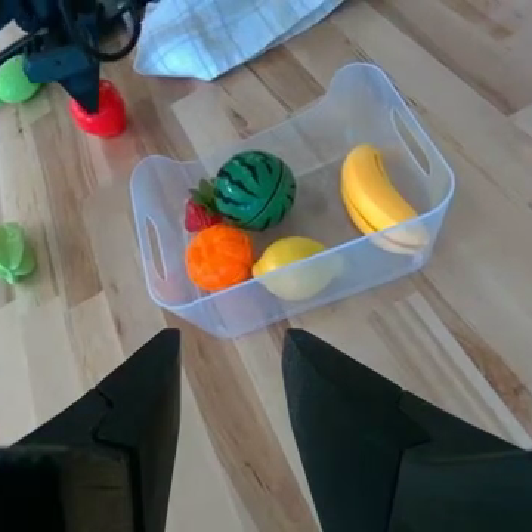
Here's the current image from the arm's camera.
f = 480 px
(1) Viewing this photo upside down, on which side of the striped dark green toy watermelon does the yellow banana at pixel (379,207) appear: left or right?
[1] left
[2] right
Solution: 1
(2) Which side edge of the image does the orange at pixel (217,259) manage to be nearer to than the yellow banana, right or left?
[1] right
[2] left
Solution: 2
